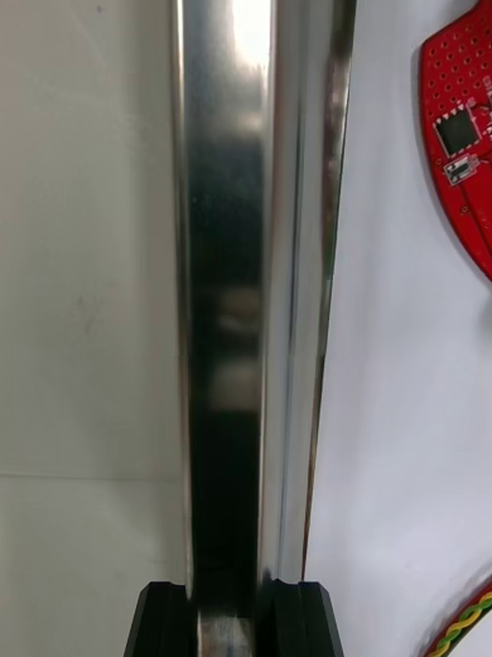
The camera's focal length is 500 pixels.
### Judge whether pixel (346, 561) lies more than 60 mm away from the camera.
yes

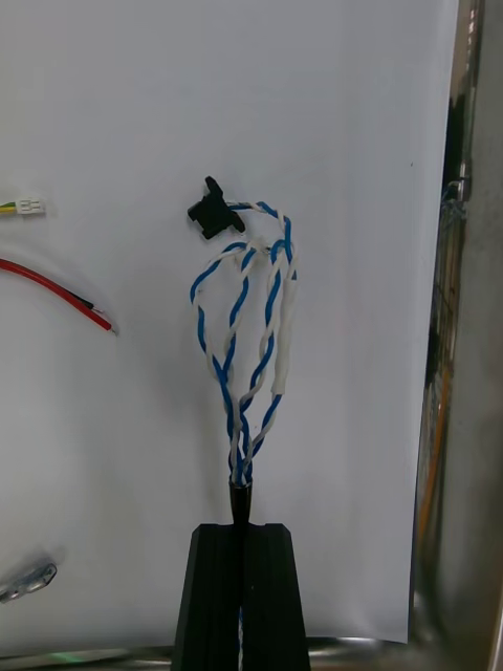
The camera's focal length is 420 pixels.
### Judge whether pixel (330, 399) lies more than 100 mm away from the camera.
yes

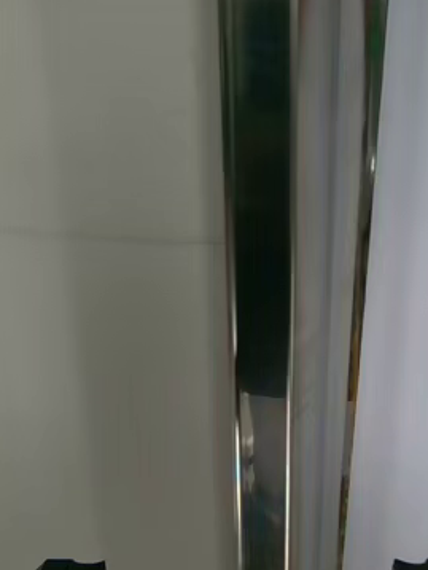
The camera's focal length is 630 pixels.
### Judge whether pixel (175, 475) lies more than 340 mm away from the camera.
no

